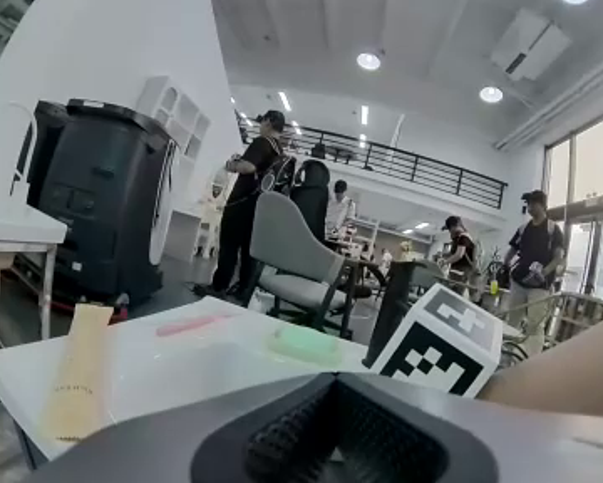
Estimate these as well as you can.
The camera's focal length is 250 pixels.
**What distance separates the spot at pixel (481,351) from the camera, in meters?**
Maybe 0.12 meters.

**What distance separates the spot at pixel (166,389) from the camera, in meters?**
It's roughly 0.22 meters from the lens.

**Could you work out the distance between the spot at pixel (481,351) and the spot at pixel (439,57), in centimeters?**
The distance is about 713 centimeters.

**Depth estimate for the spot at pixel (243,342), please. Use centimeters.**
37 centimeters from the camera.

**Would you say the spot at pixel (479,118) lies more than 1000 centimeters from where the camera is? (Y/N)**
N

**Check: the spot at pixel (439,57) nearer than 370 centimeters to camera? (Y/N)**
N

